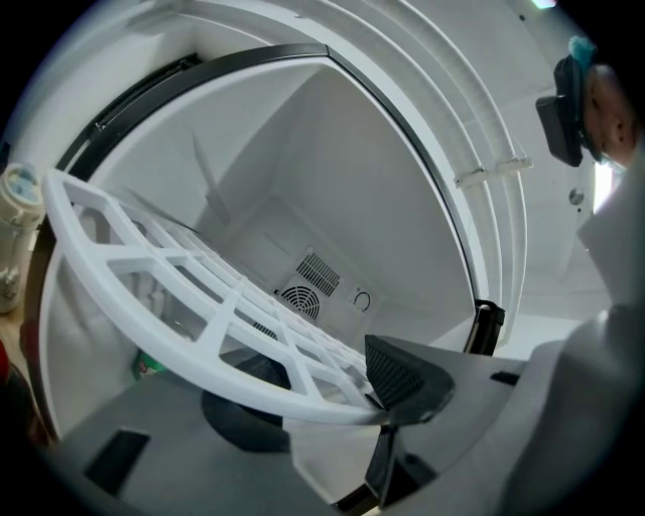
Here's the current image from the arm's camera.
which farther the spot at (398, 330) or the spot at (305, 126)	spot at (398, 330)
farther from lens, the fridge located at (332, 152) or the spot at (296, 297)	spot at (296, 297)
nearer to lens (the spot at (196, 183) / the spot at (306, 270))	spot at (196, 183)
